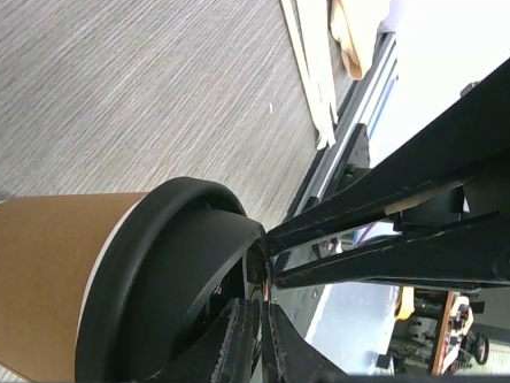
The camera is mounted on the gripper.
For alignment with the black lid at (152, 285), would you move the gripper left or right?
Hmm, left.

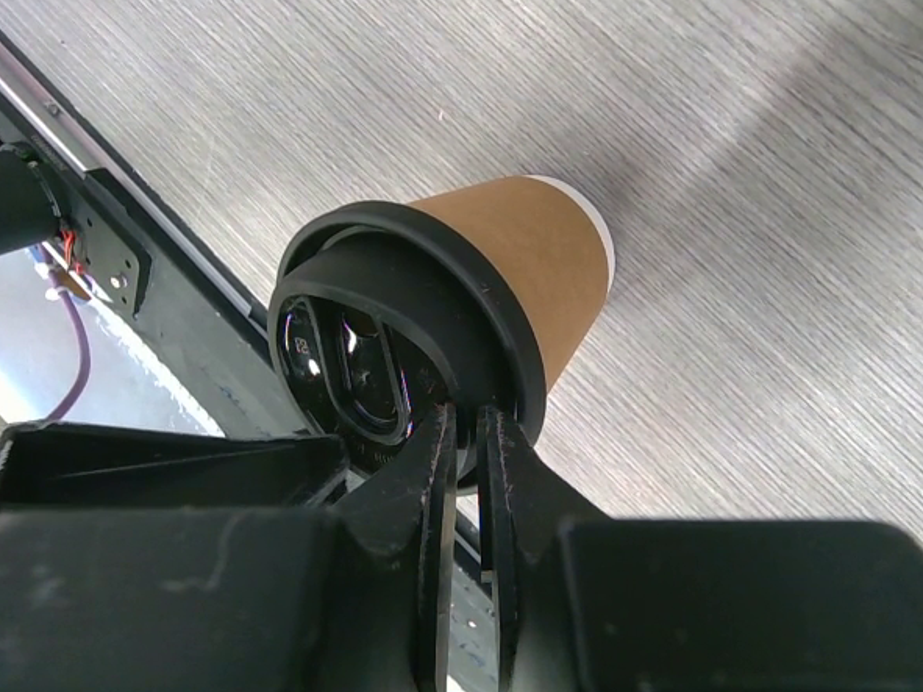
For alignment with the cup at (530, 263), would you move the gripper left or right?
Hmm, right.

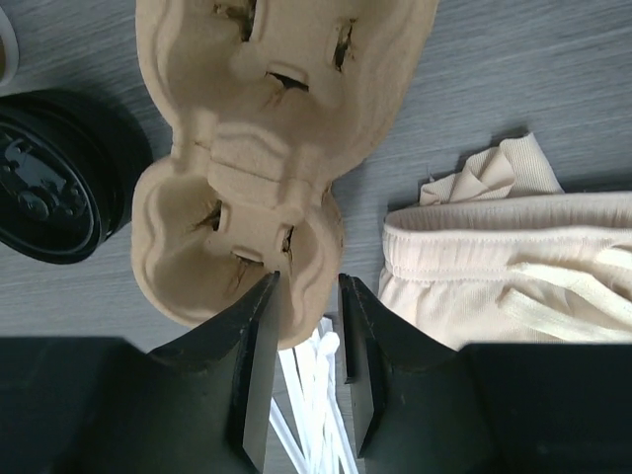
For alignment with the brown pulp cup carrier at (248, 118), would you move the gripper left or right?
Hmm, left.

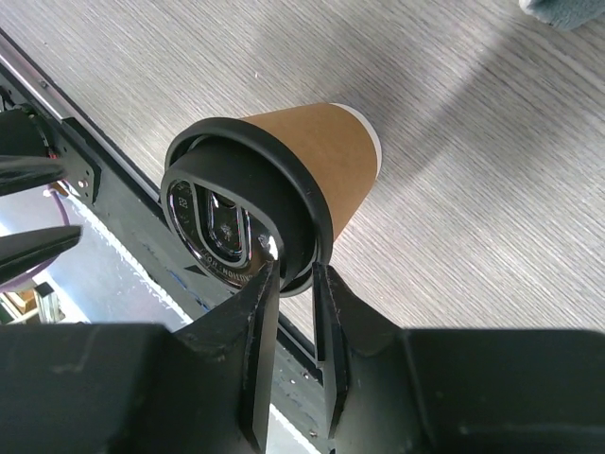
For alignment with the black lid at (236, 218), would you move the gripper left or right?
Hmm, left.

